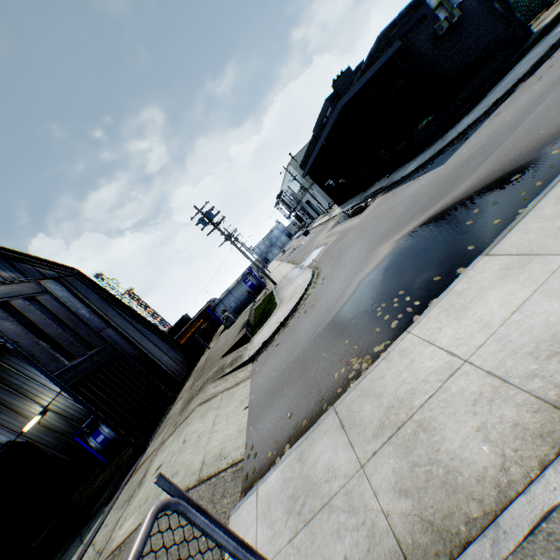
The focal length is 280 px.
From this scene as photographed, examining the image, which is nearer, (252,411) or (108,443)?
(252,411)

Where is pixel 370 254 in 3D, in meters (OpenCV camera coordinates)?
(3.47, -0.99, 10.74)

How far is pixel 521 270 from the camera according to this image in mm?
3898

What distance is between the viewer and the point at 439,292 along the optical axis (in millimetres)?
5387

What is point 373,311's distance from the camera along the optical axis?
6.95 m

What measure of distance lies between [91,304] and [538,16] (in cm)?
3952

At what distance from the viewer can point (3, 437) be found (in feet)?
69.4

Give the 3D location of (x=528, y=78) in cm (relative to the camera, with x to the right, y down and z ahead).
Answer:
(1062, -860, 1195)

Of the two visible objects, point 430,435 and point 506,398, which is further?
point 430,435

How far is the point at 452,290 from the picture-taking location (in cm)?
478

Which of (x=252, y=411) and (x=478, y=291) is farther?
(x=252, y=411)

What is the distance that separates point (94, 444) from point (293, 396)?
19.6 meters

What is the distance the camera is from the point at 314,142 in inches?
1063

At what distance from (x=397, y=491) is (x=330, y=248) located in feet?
53.9

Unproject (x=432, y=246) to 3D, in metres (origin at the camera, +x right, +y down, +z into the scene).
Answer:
(3.88, -0.86, 7.11)

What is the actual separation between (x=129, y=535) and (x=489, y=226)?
1046 cm

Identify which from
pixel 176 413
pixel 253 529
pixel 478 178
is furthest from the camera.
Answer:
pixel 176 413

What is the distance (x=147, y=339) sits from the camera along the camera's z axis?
65.7 ft

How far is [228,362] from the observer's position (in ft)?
45.4

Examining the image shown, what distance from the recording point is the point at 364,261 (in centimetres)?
1069

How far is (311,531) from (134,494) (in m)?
7.90

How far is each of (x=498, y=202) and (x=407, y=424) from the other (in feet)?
18.1

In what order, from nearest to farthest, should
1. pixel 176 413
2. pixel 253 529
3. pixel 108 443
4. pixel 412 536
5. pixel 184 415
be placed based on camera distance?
1. pixel 412 536
2. pixel 253 529
3. pixel 184 415
4. pixel 176 413
5. pixel 108 443
